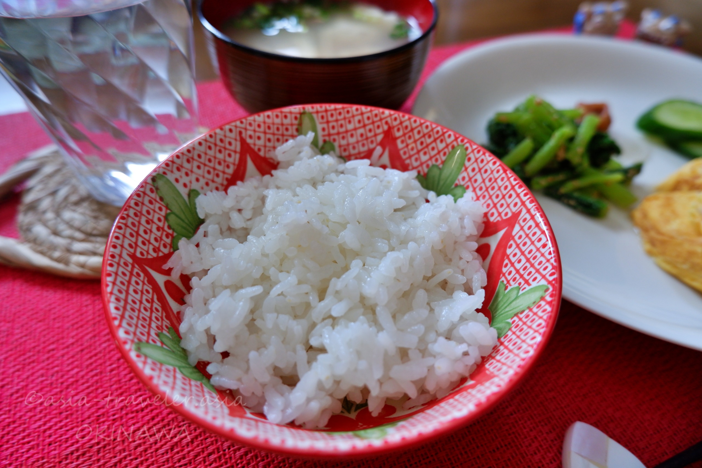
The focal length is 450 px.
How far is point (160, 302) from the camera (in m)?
0.120
